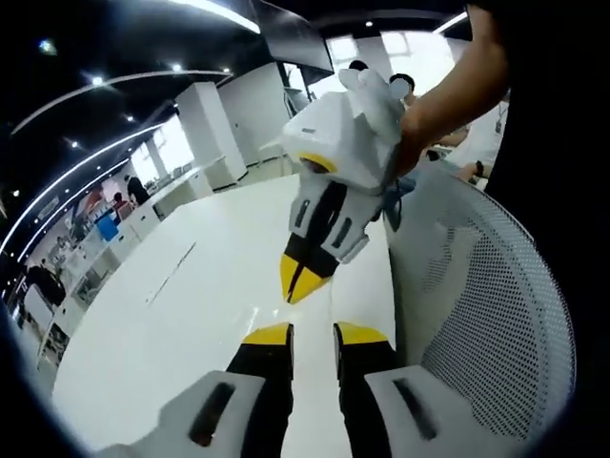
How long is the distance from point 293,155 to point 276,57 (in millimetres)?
717

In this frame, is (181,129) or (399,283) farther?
(181,129)

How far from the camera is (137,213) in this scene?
167.8 cm

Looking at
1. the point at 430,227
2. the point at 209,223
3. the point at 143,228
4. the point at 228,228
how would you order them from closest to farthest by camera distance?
the point at 430,227 < the point at 228,228 < the point at 209,223 < the point at 143,228

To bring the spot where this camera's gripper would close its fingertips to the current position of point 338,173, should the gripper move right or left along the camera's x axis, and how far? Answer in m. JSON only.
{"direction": "right", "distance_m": 0.021}

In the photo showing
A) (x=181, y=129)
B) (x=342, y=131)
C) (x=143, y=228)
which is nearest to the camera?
(x=342, y=131)

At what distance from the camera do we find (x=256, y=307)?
1.078 ft

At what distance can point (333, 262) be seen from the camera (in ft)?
0.582

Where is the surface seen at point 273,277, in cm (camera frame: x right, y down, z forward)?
(-7.4, 9.1, 38.4)

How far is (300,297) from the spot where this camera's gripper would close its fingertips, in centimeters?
7.0

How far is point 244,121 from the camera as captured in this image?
4.010 metres

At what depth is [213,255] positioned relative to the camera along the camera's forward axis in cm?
51.2

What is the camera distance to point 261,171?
409.5 cm

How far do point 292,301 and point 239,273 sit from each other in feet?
0.862

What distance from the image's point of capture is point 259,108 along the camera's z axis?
3.801 metres

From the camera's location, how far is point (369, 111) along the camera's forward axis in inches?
3.81

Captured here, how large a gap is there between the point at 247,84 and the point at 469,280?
4.959 metres

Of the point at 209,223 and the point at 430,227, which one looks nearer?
the point at 430,227

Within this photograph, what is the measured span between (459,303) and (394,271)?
16.0cm

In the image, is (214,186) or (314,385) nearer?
(314,385)

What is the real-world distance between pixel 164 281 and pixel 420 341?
0.636 m

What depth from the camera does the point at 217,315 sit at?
0.331 m

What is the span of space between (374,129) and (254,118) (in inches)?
186.95

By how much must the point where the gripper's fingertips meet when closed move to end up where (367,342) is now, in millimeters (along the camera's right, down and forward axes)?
(30, 3, -40)

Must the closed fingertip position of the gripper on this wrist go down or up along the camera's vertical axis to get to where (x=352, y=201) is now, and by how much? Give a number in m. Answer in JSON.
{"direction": "up", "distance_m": 0.074}

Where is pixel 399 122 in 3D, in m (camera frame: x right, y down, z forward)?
(0.056, -0.068, 0.105)

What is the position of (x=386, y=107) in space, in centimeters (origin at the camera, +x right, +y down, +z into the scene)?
(4.3, -6.9, 9.3)
